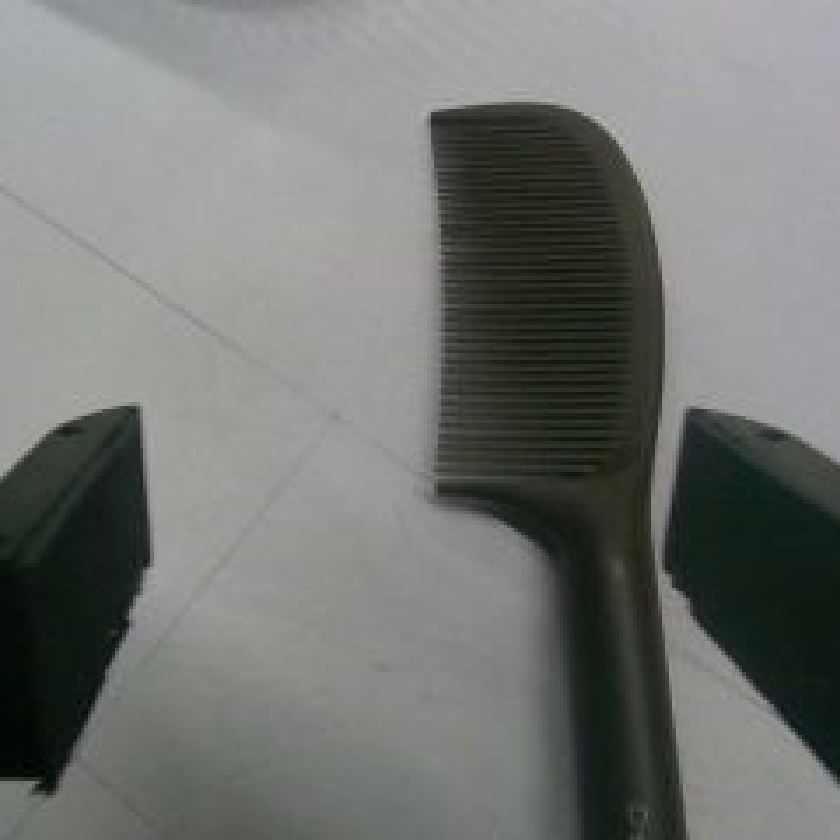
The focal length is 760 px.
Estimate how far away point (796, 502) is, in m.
0.078
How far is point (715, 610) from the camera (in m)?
0.092
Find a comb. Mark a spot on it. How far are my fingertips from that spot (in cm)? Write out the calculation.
Where the fingertips would meet: at (398, 463), depth ≈ 11.2 cm
Comb: at (551, 299), depth ≈ 18.3 cm
Forward = object depth - fingertip depth = 18.3 - 11.2 = 7.1 cm
Right of the fingertips ≈ 4.2 cm
Down from the fingertips ≈ -3.5 cm
Distance = √(forward² + right² + down²) = √(7.1² + 4.2² + (-3.5)²) = 9.0 cm
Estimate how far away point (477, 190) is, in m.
0.194
